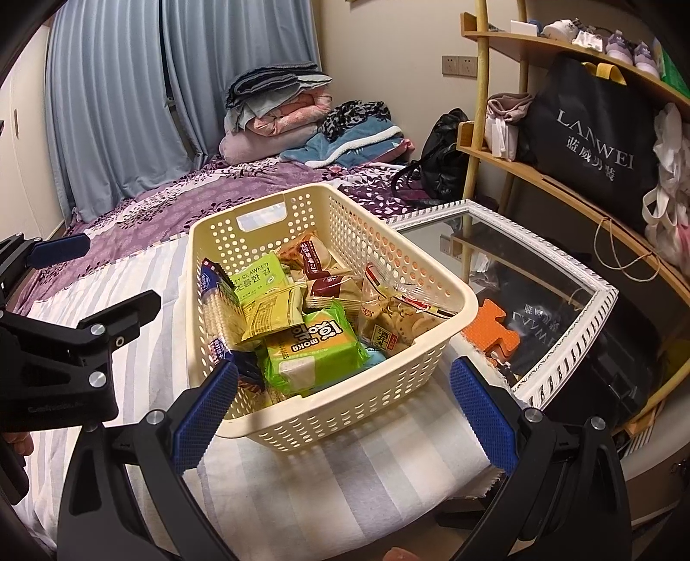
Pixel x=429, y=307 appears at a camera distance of 174 mm.
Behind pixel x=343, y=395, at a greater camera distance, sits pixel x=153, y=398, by 93 mm.
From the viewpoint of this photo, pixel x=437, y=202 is 686 mm away.
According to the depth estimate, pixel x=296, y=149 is 1277 mm from the camera.
